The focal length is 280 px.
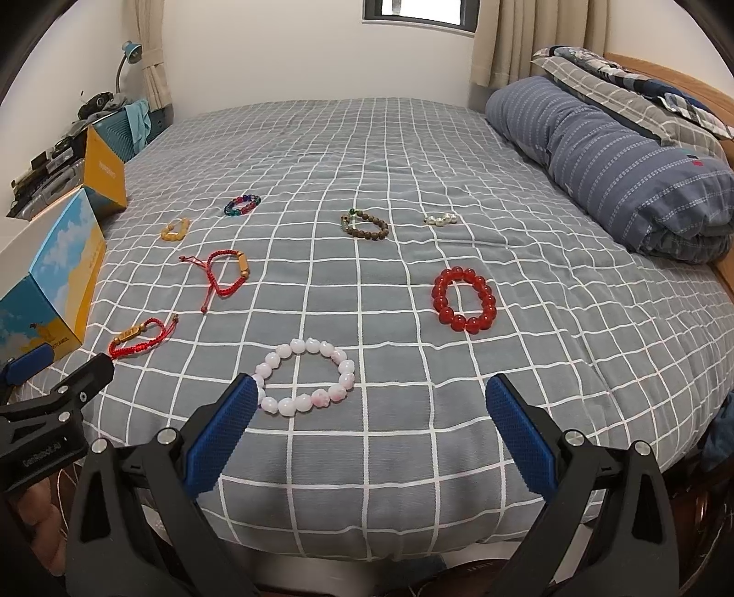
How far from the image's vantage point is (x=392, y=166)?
539 millimetres

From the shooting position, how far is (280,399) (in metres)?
0.182

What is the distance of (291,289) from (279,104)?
1.093 meters

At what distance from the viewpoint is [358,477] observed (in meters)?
0.153

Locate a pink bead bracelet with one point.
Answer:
(305, 384)

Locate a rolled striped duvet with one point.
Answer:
(620, 175)

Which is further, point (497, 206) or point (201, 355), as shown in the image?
point (497, 206)

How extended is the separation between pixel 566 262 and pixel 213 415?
40.7cm

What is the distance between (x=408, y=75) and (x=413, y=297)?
1.154 m

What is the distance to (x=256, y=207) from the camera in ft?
1.259

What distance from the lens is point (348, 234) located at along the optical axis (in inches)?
12.95

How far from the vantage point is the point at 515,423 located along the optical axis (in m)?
0.082

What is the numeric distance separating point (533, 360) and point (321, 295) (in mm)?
201

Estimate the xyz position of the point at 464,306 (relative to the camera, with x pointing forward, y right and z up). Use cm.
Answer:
(26.2, 8.5, -0.7)

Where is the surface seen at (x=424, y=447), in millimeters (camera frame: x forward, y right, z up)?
(169, 33, -99)

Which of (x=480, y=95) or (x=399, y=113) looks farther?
(x=480, y=95)

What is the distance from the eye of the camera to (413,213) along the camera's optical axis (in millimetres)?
376

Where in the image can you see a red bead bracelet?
(464, 300)

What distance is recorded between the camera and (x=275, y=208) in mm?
377

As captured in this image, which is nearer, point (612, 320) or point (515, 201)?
point (612, 320)
